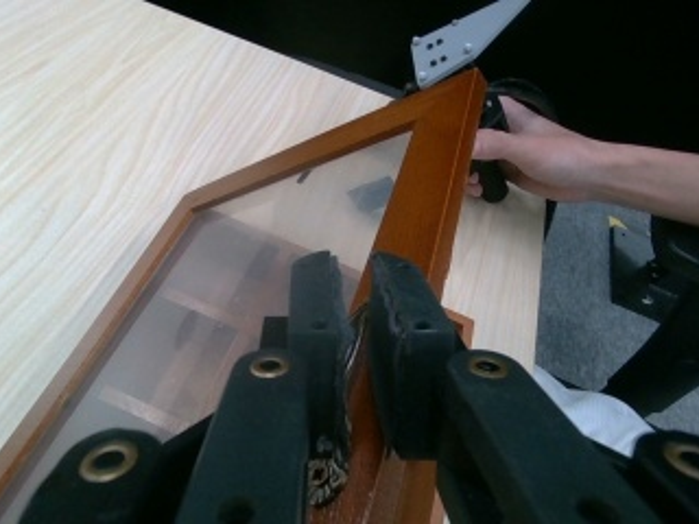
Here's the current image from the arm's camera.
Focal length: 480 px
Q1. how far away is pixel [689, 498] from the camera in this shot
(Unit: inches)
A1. around 2.2 inches

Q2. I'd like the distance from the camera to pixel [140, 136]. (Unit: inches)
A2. around 15.5 inches

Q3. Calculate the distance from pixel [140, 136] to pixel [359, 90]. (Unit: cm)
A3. around 23.5 centimeters

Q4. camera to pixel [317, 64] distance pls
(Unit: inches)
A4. around 24.3 inches

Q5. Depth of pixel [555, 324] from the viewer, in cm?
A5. around 133.8 centimeters

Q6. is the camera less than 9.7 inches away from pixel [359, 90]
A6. no

